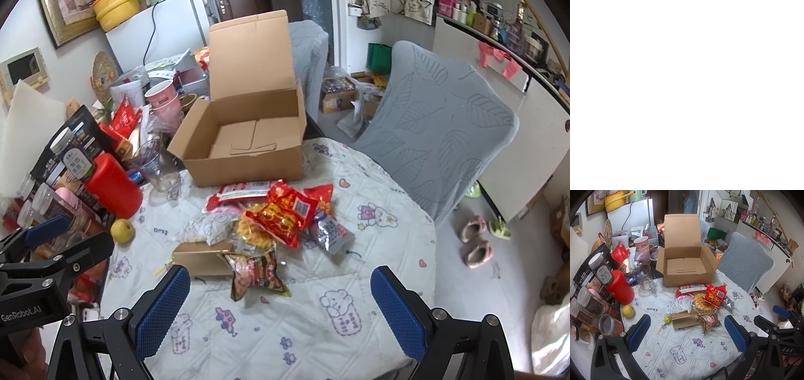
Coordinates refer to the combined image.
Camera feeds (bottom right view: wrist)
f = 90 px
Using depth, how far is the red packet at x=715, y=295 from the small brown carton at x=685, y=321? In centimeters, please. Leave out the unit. 16.4
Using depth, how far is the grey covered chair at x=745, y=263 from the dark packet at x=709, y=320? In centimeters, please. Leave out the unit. 59.3
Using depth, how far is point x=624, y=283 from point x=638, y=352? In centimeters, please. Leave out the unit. 28.3
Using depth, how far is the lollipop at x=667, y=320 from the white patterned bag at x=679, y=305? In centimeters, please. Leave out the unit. 7.6
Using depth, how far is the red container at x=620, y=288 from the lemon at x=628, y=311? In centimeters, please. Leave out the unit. 10.0
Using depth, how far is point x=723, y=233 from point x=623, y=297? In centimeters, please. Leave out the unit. 236.6
